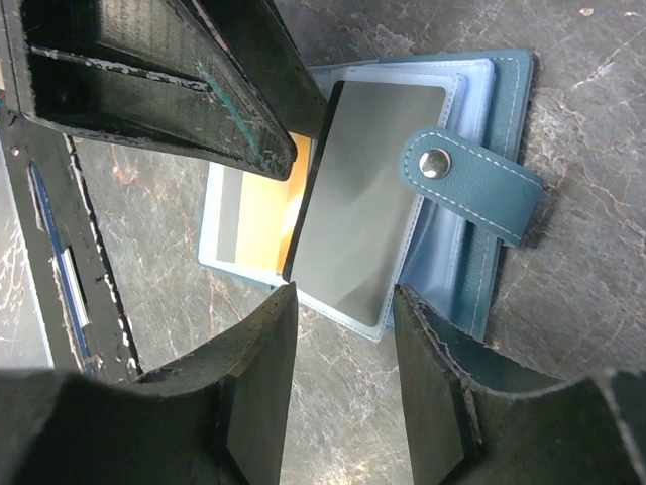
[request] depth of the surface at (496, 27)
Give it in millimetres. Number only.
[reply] 145
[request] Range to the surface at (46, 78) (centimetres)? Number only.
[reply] 13.5
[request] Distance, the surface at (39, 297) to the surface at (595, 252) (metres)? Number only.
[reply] 0.428
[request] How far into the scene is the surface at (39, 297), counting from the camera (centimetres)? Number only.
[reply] 39.5
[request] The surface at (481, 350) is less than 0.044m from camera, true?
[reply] No.
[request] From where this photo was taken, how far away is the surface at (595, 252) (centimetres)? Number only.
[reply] 12.5
